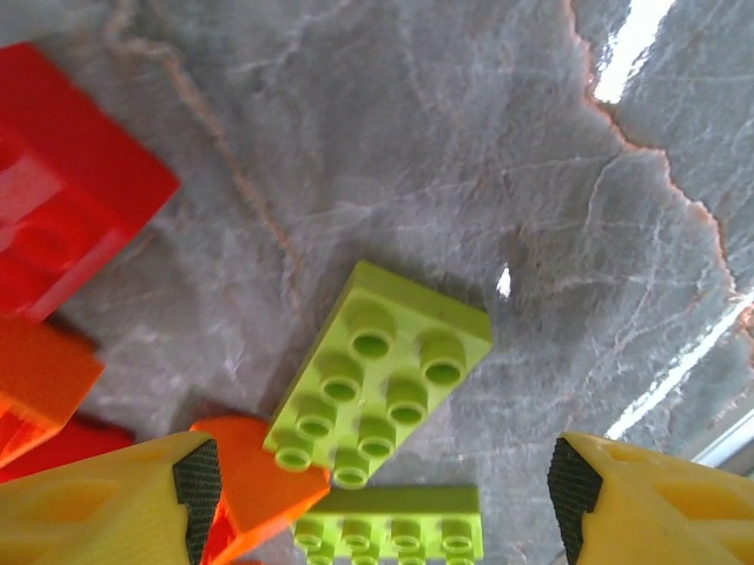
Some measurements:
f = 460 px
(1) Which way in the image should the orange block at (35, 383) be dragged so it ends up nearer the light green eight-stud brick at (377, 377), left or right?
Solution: Right
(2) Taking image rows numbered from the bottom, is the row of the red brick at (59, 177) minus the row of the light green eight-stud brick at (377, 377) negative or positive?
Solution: Positive
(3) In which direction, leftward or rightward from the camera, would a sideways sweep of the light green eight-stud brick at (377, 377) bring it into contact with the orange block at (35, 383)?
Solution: Leftward
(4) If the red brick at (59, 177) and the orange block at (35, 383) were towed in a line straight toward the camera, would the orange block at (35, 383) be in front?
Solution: No
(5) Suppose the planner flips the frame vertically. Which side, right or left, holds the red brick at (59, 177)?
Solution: Left
